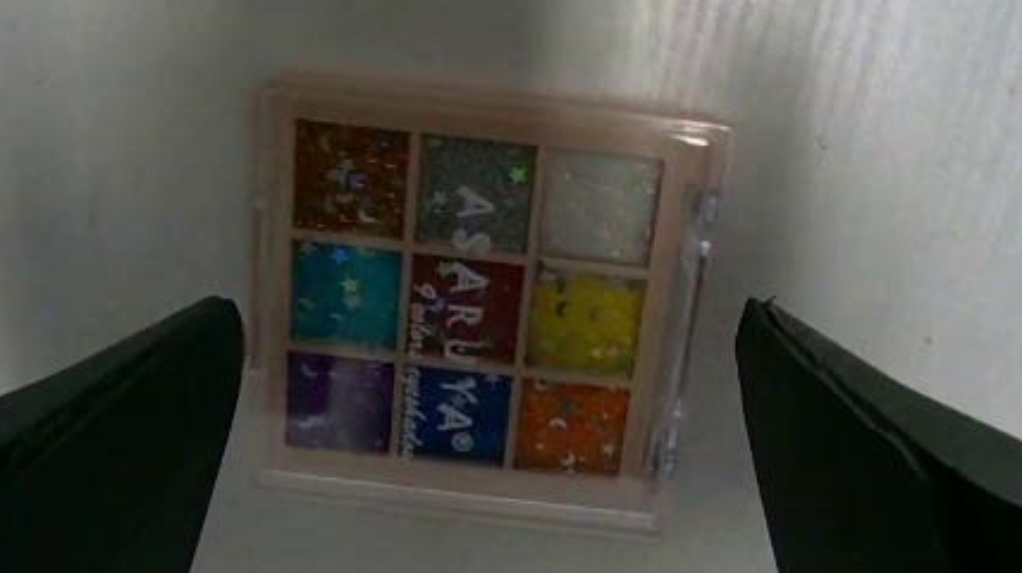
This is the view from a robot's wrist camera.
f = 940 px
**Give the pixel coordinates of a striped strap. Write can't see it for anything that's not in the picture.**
can't see it

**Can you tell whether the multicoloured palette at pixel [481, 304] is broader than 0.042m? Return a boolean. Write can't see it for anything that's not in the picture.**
True

